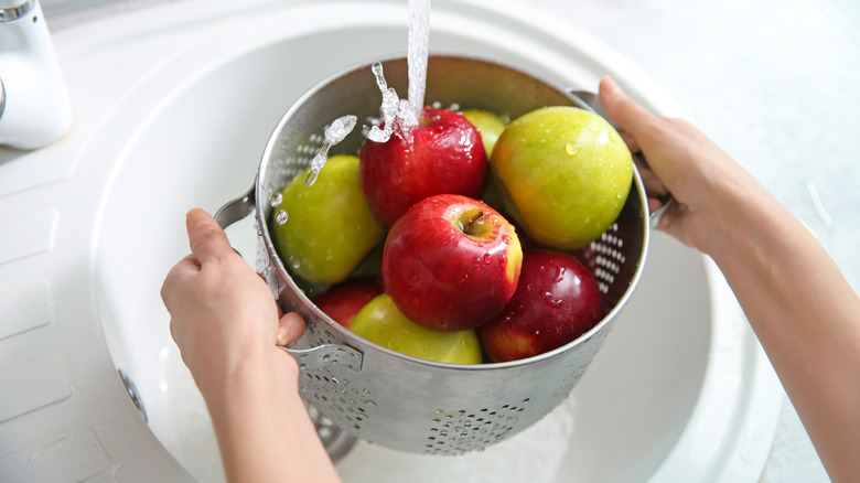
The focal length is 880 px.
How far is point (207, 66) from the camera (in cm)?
62.0
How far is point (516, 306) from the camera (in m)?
0.476
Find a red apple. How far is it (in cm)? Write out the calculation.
Location: (451, 263)
Edge pixels: (383, 283), (518, 243)
Size in pixels = sqrt((518 - 383)^2 + (283 - 243)^2) = 141 px
Actual size ≈ 7.1 cm
Distance from the camera = focal length * actual size / size in pixels = 880 * 7.1 / 141 = 44.3 cm
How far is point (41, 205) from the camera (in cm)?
53.6
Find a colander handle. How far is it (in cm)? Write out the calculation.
Location: (298, 354)
Edge pixels: (232, 200), (353, 369)
Size in pixels = sqrt((353 - 232)^2 + (369 - 200)^2) = 208 px
Actual size ≈ 10.2 cm
Distance from the camera = focal length * actual size / size in pixels = 880 * 10.2 / 208 = 43.2 cm
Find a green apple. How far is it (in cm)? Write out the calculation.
Location: (562, 174)
Edge pixels: (527, 114), (599, 236)
Size in pixels = sqrt((599 - 527)^2 + (236 - 114)^2) = 142 px
Actual size ≈ 7.8 cm
Distance from the camera = focal length * actual size / size in pixels = 880 * 7.8 / 142 = 48.3 cm
